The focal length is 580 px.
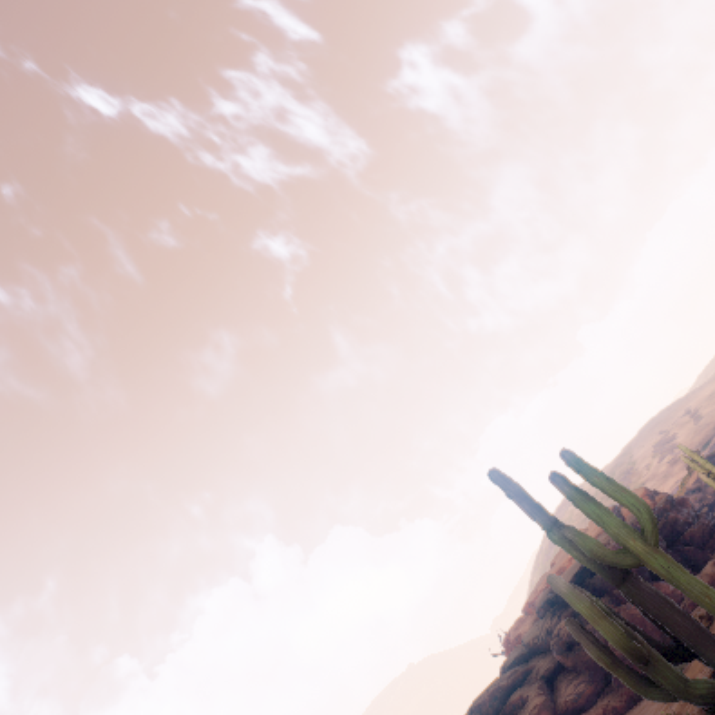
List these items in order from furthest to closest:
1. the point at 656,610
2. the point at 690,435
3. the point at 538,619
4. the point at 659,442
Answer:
the point at 659,442
the point at 690,435
the point at 538,619
the point at 656,610

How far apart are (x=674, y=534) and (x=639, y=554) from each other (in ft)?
44.7

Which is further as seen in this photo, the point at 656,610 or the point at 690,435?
the point at 690,435

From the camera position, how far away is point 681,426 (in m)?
70.1

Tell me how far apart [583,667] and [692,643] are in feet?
39.9

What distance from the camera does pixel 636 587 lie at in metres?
7.41

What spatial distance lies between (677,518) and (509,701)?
25.9 feet

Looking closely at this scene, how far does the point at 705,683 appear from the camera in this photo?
259 inches

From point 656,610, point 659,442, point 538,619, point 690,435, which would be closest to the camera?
point 656,610

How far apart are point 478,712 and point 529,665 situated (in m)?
2.19

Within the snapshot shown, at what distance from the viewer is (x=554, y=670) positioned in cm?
1852

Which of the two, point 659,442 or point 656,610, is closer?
point 656,610

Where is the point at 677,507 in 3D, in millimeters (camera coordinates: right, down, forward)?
(11257, 5107, 19494)

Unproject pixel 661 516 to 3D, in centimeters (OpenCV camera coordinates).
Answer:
(1038, 525, 1903)

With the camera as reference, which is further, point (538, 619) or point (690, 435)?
point (690, 435)

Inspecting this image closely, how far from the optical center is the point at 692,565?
17.4 meters

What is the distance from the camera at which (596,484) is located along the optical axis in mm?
7593

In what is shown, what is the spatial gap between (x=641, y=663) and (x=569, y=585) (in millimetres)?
1083

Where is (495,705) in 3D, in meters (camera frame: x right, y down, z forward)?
(4.69, 11.02, 19.74)

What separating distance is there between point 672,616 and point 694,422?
236ft

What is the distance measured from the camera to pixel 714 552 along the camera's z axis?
17.0 meters

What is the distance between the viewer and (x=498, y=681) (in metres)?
20.2

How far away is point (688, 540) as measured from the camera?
58.4 ft
